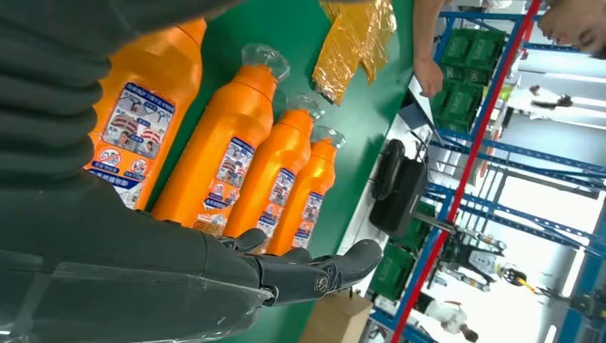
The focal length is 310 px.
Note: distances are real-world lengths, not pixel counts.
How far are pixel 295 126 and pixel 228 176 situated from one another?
0.494ft

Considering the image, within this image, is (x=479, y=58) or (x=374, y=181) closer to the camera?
(x=374, y=181)

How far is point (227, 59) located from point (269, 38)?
80 millimetres

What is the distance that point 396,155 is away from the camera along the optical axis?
90.8 cm

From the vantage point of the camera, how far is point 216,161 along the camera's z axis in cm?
33.0

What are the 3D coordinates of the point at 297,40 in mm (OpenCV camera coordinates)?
(-7, -210, 476)

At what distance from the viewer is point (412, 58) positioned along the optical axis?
902 millimetres

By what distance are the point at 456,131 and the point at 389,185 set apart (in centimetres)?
231.9

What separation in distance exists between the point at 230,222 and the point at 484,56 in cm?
339.1

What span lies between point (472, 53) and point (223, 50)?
336.8 cm

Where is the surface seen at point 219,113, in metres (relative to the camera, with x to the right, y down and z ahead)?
(-0.089, -0.068, 0.334)

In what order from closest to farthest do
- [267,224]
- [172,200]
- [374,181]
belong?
[172,200]
[267,224]
[374,181]

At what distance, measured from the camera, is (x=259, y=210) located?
1.371 feet

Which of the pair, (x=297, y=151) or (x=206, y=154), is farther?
(x=297, y=151)

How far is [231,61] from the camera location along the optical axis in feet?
1.271

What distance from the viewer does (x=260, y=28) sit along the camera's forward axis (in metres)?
0.408

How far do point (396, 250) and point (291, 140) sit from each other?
7.535 feet

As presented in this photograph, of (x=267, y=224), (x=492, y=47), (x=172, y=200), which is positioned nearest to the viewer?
(x=172, y=200)

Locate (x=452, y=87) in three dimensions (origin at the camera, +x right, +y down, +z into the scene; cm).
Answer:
(147.4, -85.9, 298.8)

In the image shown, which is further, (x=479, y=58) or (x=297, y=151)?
(x=479, y=58)

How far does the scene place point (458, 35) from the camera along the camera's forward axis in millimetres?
3135

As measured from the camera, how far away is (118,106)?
236mm

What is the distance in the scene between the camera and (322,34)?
52.2 centimetres
